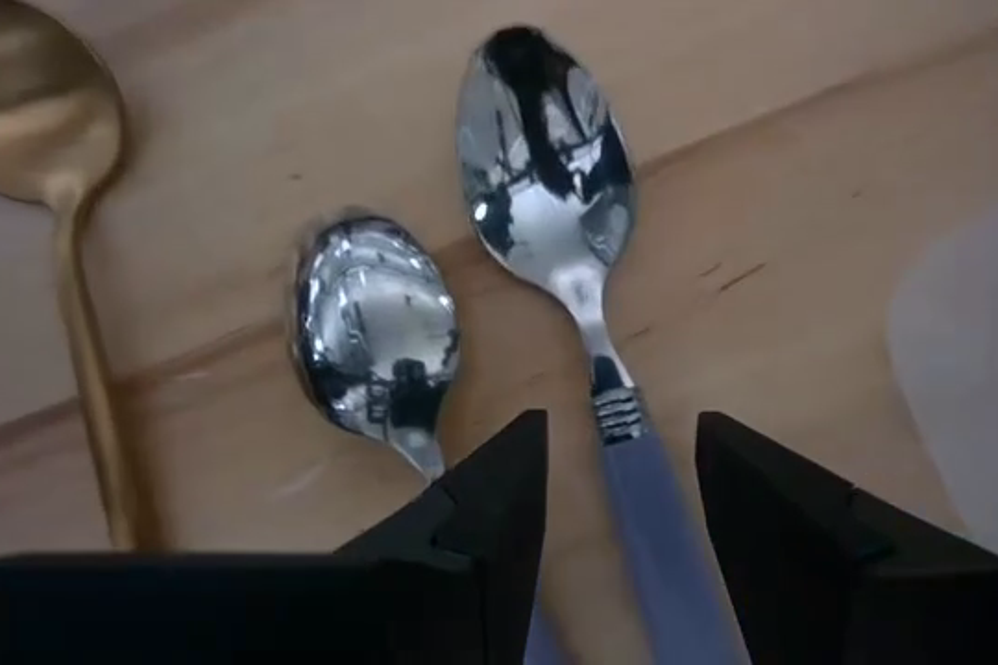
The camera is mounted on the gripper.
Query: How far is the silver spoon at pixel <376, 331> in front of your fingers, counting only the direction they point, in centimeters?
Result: ~1.3 centimeters
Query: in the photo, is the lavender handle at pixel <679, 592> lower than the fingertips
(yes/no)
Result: Yes
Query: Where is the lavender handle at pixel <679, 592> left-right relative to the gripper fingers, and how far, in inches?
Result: Right 0.4 inches
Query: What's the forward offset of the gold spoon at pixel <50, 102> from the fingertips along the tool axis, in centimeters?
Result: ~3.4 centimeters
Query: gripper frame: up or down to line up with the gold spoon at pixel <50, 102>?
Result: Up
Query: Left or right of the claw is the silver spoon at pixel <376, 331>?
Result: Left
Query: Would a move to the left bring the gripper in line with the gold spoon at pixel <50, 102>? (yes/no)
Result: Yes
